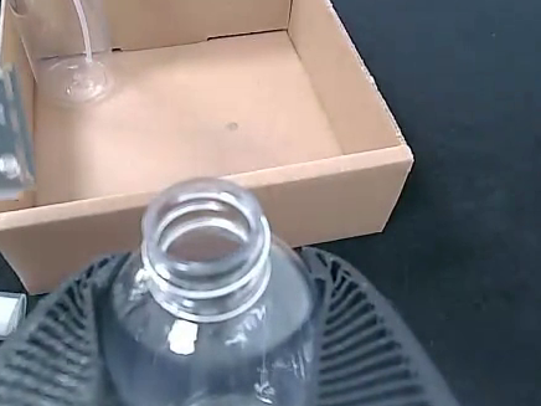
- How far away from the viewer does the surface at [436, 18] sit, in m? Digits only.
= 0.316
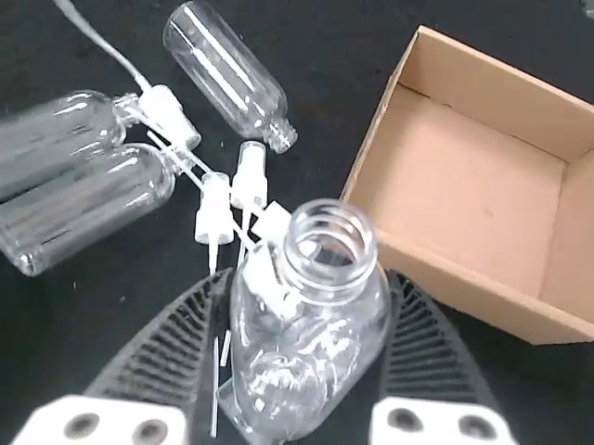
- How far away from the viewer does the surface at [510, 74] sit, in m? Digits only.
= 0.269
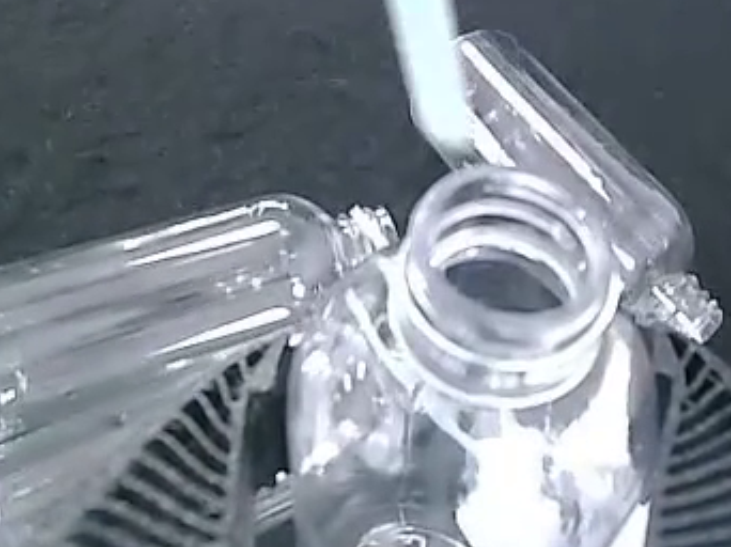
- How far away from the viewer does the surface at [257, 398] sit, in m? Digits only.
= 0.119
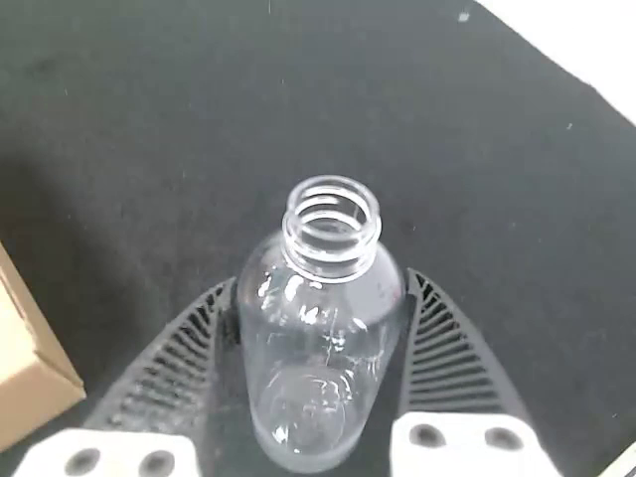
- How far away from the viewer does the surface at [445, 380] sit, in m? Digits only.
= 0.094
